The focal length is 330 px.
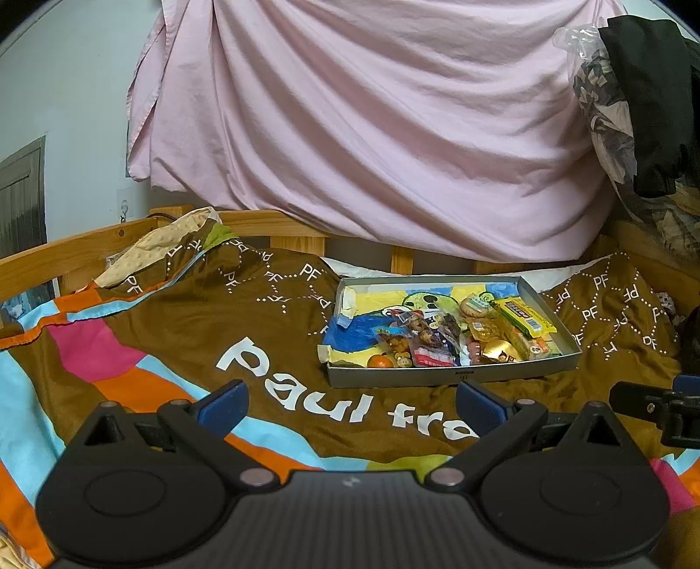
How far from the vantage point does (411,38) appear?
0.520 m

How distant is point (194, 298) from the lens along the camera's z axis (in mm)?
416

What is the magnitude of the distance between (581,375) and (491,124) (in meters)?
0.545

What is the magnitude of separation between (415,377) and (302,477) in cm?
33.7

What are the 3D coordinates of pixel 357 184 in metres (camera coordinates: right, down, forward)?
(0.007, -0.233, 0.606)

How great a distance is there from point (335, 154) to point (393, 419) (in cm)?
49.6

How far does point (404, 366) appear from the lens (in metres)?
0.399

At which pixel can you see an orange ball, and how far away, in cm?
(379,361), 39.2 cm

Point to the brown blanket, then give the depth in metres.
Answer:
[184, 333], 0.350 metres

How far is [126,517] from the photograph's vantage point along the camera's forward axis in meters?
0.038

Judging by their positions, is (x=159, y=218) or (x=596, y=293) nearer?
(x=596, y=293)

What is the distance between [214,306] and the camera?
16.39 inches

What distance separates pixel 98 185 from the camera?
681 mm

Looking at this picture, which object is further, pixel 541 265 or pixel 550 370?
pixel 541 265

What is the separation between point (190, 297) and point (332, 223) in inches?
12.61

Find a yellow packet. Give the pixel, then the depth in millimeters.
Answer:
(523,316), 430 millimeters

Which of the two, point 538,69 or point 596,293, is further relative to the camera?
point 538,69

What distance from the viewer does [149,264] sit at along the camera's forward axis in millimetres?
438

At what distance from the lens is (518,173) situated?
1.982 ft

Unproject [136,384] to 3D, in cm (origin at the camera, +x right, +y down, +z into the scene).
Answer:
(-19.6, 7.3, 24.0)

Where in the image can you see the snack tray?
(455, 375)
